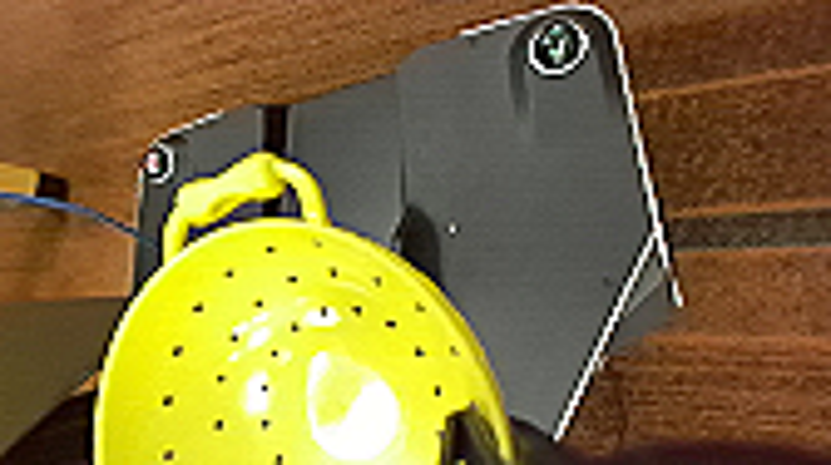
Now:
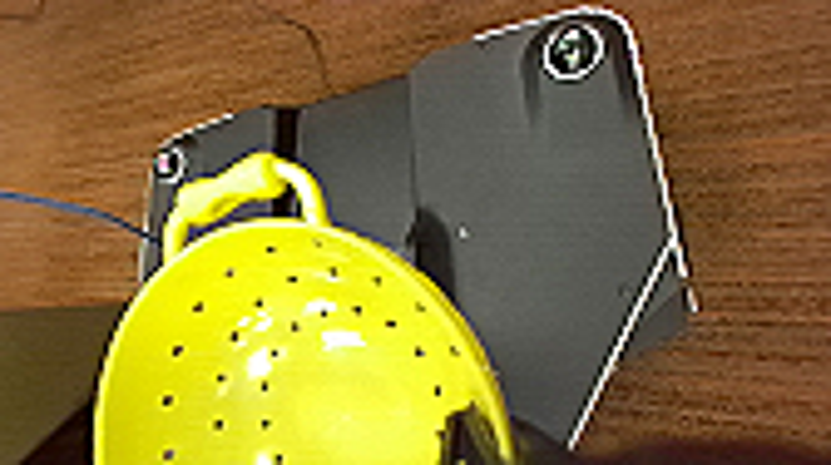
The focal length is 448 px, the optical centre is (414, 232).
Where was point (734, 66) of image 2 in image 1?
out of view
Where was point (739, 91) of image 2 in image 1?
out of view
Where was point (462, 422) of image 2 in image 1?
on the gripper
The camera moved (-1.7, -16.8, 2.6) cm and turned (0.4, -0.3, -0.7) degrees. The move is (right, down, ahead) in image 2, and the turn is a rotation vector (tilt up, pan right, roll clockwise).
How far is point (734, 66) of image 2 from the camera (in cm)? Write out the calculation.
In image 1: out of view, so can't triangulate
Depth by eye ≈ 49.5 cm
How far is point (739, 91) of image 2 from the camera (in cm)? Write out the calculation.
In image 1: out of view, so can't triangulate
Depth by eye ≈ 49.1 cm
